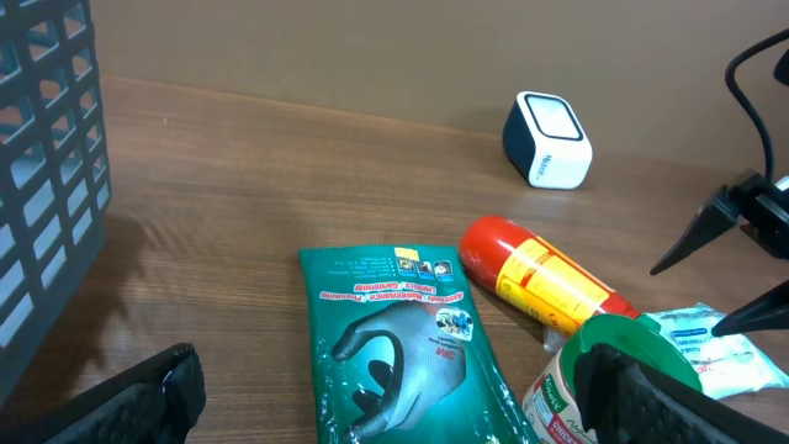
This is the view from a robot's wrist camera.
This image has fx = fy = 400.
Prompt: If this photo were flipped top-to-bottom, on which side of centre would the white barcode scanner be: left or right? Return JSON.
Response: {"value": "right"}

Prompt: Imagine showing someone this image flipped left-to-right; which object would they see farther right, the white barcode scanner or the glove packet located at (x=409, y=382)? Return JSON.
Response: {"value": "the glove packet"}

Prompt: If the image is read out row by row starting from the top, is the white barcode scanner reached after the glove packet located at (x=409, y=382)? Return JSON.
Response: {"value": "no"}

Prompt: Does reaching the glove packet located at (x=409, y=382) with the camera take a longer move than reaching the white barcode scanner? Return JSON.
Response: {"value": "no"}

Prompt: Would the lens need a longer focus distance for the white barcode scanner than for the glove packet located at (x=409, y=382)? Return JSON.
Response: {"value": "yes"}

